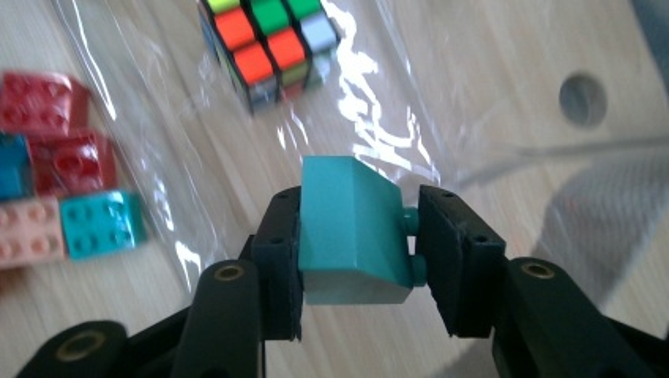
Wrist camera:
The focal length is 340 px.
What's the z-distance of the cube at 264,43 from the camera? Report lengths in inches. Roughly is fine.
The camera is 7in from the cube at 264,43.
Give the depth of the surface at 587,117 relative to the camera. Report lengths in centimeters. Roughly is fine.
Roughly 28cm from the viewpoint.
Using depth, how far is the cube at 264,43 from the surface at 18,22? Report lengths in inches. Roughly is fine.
They're about 6in apart.
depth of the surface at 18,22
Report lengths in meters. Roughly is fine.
0.19m from the camera.
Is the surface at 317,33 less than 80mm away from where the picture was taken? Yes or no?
no
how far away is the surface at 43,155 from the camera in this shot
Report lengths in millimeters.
The camera is 174mm from the surface at 43,155.
